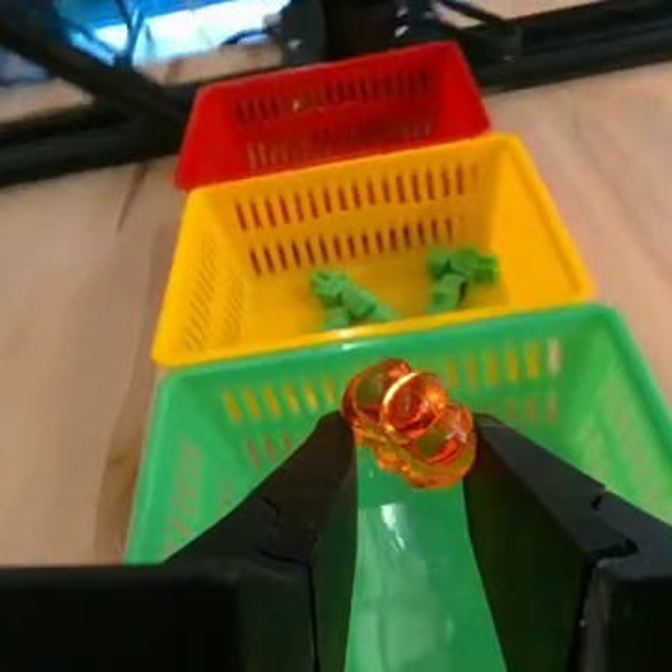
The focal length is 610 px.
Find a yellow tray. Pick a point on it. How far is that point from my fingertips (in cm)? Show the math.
Where the fingertips would meet: at (420, 438), depth ≈ 10.9 cm
Yellow tray: at (353, 215), depth ≈ 29.0 cm
Forward = object depth - fingertip depth = 29.0 - 10.9 = 18.1 cm
Right of the fingertips ≈ -1.5 cm
Down from the fingertips ≈ -7.6 cm
Total distance = √(forward² + right² + down²) = √(18.1² + (-1.5)² + (-7.6)²) = 19.7 cm
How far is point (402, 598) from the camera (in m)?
0.20
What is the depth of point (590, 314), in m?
0.19
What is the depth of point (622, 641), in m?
0.05
